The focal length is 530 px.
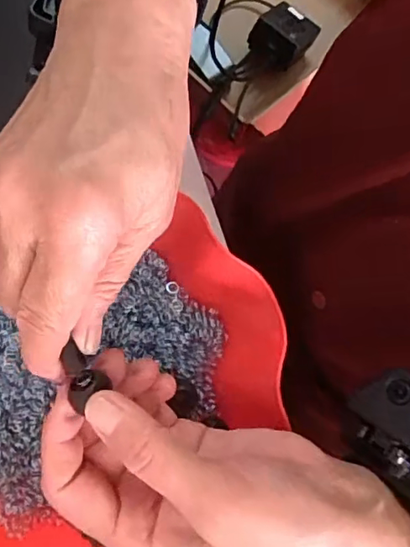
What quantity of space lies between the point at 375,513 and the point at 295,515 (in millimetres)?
48

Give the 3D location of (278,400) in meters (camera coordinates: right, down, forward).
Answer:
(0.034, 0.062, 0.275)

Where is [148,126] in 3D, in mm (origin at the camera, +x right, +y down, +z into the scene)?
(-20, -51, 177)

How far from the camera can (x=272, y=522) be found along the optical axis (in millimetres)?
200

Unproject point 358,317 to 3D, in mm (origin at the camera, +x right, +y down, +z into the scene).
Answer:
(91, 26, 349)

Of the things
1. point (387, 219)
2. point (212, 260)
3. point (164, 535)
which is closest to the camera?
point (164, 535)

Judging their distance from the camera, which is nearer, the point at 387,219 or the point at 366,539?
the point at 366,539

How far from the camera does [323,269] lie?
0.361 meters

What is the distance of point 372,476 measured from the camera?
257 mm

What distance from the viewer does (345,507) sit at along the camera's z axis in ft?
0.728

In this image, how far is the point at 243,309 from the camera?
285 mm

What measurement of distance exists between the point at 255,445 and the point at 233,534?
0.052 m

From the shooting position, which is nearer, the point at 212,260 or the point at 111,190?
the point at 111,190

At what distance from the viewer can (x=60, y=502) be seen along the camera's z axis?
20.9 centimetres

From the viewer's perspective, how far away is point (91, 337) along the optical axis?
0.201 m

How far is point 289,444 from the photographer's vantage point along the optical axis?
24.5cm

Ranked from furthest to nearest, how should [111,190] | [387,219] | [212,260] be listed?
1. [387,219]
2. [212,260]
3. [111,190]

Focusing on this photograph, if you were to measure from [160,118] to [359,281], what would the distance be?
0.660 ft

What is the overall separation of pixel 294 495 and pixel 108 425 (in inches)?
2.85

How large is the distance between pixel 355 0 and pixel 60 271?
82.8 centimetres

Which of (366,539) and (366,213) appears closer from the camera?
(366,539)

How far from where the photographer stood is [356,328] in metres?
0.352

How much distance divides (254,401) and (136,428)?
0.328ft
